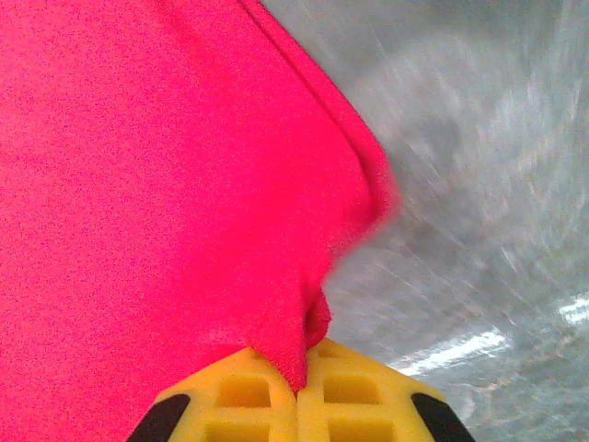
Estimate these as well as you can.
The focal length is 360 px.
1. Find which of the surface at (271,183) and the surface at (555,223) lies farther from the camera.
The surface at (271,183)
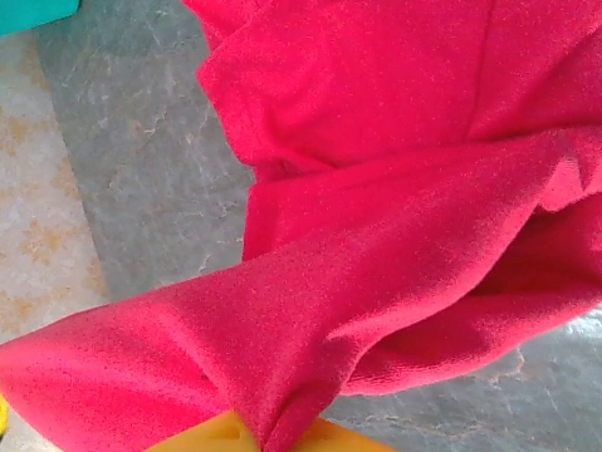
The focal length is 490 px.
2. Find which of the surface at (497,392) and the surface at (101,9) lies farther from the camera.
The surface at (101,9)
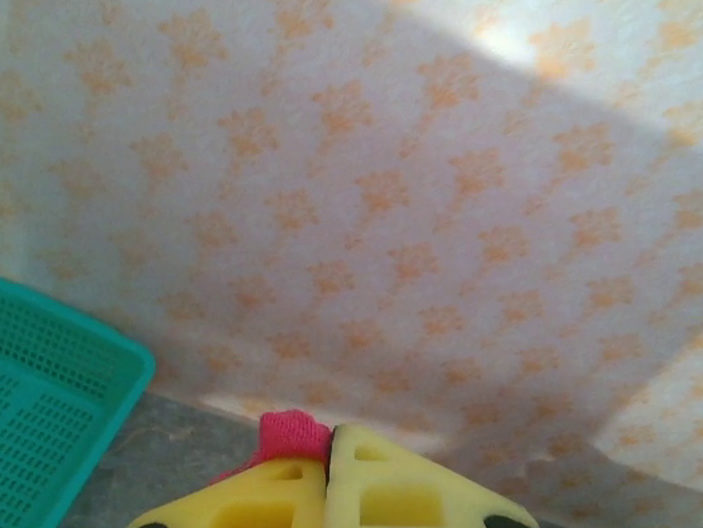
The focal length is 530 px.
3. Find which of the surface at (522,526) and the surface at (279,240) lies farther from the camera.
The surface at (279,240)
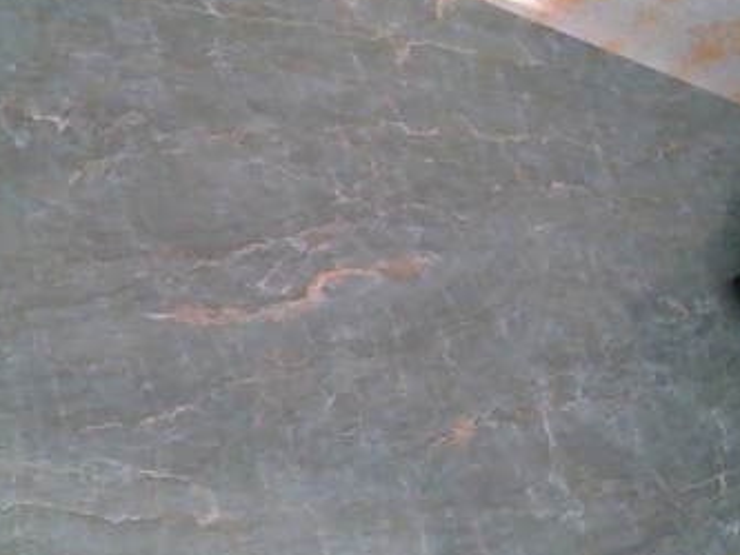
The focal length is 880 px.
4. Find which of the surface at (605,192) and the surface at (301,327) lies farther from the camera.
The surface at (605,192)
